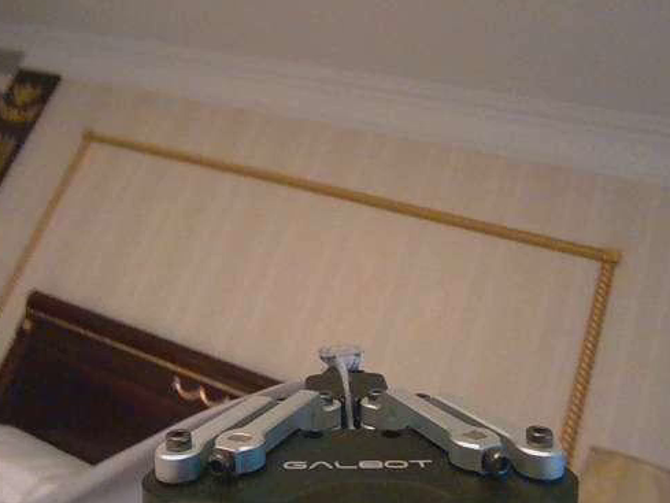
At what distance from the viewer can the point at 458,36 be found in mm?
1956

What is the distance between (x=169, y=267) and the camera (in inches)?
88.27

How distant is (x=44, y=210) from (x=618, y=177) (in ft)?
8.06

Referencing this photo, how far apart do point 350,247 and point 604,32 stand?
1.10 meters

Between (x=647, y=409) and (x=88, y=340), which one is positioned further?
(x=88, y=340)

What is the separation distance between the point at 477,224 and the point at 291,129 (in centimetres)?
90.4

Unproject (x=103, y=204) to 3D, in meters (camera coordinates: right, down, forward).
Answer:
(-1.067, -0.214, 2.443)

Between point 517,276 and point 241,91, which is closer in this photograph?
point 517,276

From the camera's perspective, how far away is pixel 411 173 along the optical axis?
217.9 centimetres

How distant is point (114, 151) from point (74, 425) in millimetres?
1266

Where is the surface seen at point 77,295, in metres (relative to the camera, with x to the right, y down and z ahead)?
(-1.117, 0.190, 2.288)

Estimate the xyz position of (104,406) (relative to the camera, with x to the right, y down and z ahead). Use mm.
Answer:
(-882, 594, 2019)

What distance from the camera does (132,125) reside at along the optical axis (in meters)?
2.58

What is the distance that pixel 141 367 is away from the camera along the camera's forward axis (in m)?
2.04

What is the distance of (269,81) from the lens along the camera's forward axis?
97.81 inches

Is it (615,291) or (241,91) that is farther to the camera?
(241,91)

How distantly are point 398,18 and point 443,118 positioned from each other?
17.75 inches

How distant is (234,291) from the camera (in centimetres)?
214.0

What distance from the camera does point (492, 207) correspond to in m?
2.06

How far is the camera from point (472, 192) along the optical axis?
2.10 meters

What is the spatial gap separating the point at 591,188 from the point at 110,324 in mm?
1914
